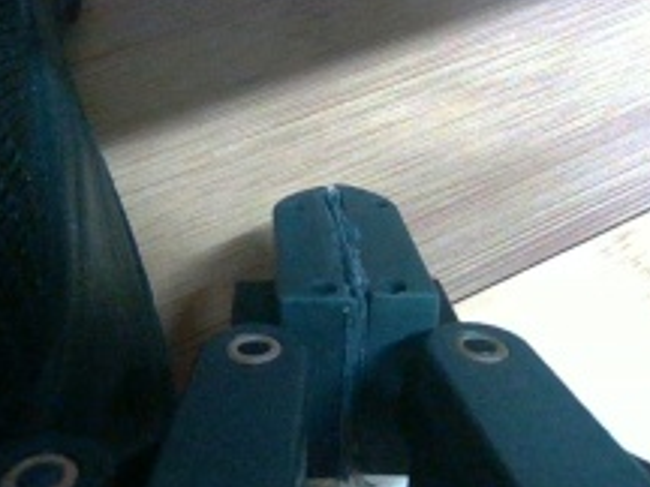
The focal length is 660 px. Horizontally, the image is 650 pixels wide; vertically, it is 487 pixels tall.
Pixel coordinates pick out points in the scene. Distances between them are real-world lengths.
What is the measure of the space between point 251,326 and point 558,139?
0.089 meters

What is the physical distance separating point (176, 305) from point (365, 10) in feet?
0.278

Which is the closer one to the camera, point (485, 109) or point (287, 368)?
point (287, 368)

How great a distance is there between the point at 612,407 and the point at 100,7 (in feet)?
0.438

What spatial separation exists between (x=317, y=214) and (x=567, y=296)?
5.1 cm

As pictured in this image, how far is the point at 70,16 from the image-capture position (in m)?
0.142

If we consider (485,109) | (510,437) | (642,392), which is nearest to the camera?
(510,437)

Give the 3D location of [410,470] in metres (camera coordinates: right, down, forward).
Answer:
(0.010, 0.026, 0.076)

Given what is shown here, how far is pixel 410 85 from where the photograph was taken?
140mm

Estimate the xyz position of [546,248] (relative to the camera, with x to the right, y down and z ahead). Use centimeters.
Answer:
(4.0, 0.1, 12.2)

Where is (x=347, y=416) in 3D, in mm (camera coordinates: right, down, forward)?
(2, 21, 79)

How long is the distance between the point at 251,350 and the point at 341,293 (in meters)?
0.012

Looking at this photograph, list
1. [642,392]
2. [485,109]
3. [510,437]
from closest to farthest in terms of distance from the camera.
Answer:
[510,437] → [642,392] → [485,109]

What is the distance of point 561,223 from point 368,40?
0.058m

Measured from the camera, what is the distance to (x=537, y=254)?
0.397 feet

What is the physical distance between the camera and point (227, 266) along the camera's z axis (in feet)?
0.378

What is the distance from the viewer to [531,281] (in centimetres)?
11.6

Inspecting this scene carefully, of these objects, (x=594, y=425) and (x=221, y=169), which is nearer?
(x=594, y=425)

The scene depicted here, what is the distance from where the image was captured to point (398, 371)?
77 millimetres

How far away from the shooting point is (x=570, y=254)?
0.392ft

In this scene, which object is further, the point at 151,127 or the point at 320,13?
the point at 320,13

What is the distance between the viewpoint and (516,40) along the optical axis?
0.149 meters

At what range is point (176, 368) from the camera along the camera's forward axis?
94 mm
